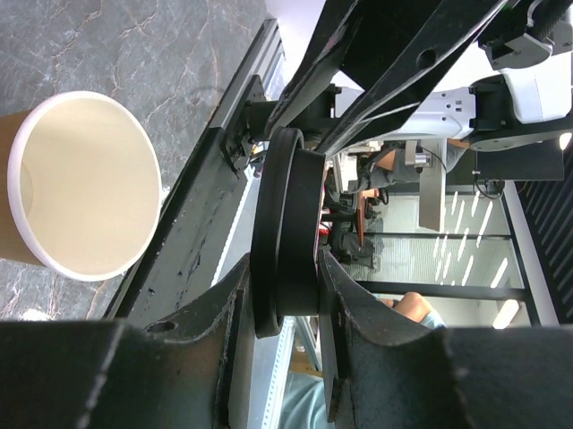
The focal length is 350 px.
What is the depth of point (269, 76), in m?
0.690
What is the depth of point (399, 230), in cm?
436.8
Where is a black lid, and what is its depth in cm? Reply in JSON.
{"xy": [288, 223], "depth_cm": 12.0}
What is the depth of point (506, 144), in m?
0.485
